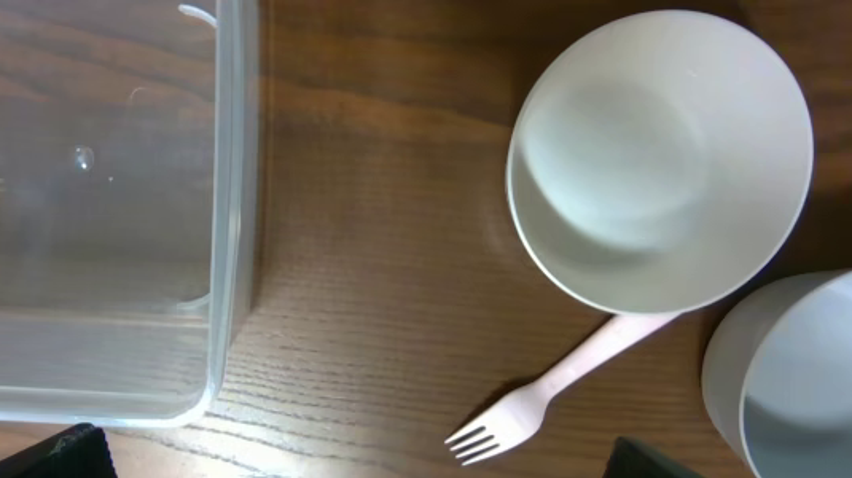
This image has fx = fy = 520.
Given the white cup at (785, 352) and the white utensil at (508, 423), the closer one to the gripper is the white utensil.
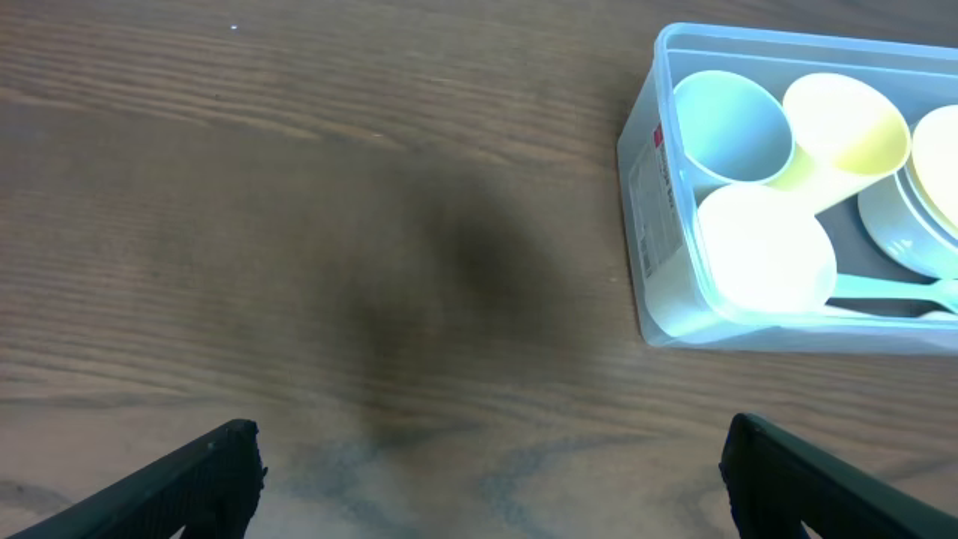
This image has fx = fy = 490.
Given the yellow cup at (853, 134) and the white cup at (767, 246), the closer one to the gripper is the white cup.
